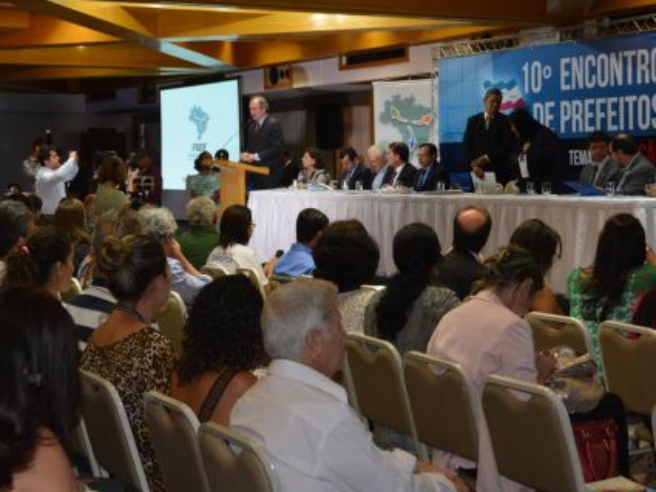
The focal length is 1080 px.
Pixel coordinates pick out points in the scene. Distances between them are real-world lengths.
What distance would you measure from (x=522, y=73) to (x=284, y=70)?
507 cm

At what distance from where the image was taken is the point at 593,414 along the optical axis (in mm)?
3279

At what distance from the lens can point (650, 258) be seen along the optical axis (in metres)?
6.05

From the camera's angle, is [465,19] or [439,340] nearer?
[439,340]

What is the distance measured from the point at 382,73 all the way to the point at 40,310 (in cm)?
1183

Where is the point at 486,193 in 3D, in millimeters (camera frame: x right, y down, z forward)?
(1297, -429, 8794)

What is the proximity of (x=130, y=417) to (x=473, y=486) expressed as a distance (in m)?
1.15

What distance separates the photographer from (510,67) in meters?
11.4

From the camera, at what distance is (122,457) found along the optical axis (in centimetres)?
311

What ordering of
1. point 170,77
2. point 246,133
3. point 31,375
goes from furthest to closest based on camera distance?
point 170,77 > point 246,133 > point 31,375

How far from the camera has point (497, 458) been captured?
314cm

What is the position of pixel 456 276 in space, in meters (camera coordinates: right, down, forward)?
(0.57, 0.14, 4.85)

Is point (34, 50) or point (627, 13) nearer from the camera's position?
point (627, 13)

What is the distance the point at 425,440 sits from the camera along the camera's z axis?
3577 mm

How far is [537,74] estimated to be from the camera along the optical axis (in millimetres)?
11179

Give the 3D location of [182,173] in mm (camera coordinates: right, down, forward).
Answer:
(-2259, -1130, 16713)

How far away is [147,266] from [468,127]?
6509 mm

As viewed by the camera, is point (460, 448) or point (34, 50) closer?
point (460, 448)

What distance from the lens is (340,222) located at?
4.72 m

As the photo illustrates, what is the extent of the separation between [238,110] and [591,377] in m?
12.5

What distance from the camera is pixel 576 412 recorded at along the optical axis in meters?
3.26

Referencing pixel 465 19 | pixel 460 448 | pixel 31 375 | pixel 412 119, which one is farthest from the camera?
pixel 412 119

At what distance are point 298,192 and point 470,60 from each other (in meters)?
2.66
